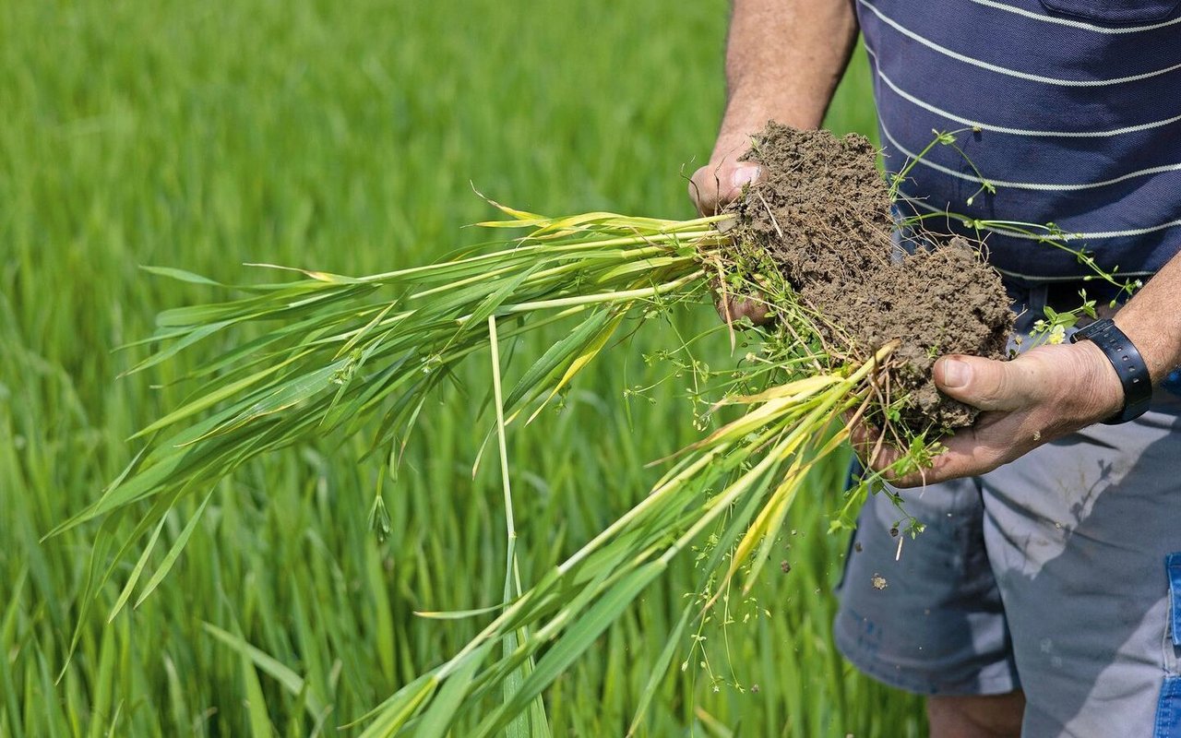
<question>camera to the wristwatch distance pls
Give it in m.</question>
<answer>1.11</answer>
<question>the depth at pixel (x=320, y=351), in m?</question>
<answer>1.20</answer>
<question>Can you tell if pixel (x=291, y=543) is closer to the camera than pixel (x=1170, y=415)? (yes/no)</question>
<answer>no</answer>
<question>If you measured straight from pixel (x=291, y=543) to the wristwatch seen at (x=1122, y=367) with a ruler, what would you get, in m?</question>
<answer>0.78</answer>
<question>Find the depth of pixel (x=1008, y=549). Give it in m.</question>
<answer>1.32</answer>
